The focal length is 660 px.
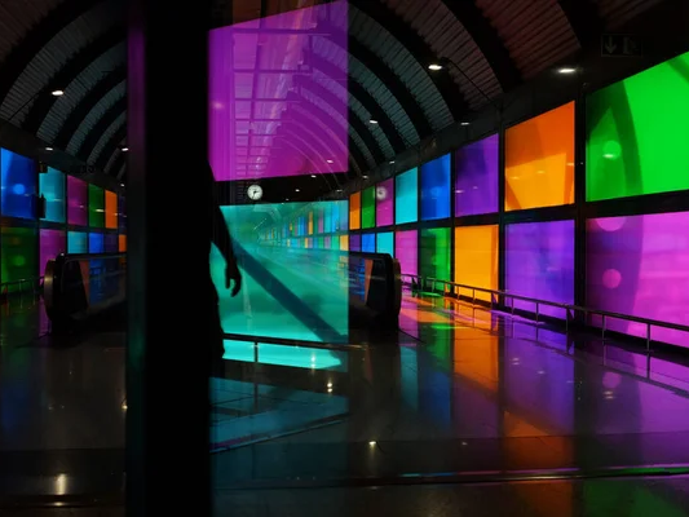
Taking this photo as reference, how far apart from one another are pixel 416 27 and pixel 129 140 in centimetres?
1579

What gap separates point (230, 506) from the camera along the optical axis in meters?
3.64

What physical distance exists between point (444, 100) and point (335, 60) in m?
3.54

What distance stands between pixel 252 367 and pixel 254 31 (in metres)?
5.95

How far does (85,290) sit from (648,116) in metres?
11.2

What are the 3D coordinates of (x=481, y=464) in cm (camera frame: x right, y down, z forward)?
(91, 136, 431)

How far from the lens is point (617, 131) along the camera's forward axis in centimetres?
1059

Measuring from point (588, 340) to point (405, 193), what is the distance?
13200 mm

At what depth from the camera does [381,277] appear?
39.6ft

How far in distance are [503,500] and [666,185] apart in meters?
7.22

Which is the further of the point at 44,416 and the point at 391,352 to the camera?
the point at 391,352

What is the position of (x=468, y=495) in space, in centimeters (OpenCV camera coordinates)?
(72, 137, 376)

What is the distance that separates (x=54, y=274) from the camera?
10996 millimetres

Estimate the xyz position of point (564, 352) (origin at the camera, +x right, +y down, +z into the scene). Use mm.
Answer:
(3135, 1337, 9274)

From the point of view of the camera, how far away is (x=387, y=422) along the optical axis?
547 cm

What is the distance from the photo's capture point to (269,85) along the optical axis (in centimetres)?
1518

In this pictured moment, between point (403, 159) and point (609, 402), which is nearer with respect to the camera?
point (609, 402)

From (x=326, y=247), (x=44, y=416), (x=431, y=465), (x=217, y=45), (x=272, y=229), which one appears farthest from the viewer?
(x=272, y=229)

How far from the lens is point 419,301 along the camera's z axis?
1822 centimetres

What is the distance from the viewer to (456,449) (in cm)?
467

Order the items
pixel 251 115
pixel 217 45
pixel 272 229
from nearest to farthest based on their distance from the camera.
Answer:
pixel 217 45 < pixel 251 115 < pixel 272 229

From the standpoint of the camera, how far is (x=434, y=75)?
16.7 meters

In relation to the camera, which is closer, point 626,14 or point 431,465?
point 431,465
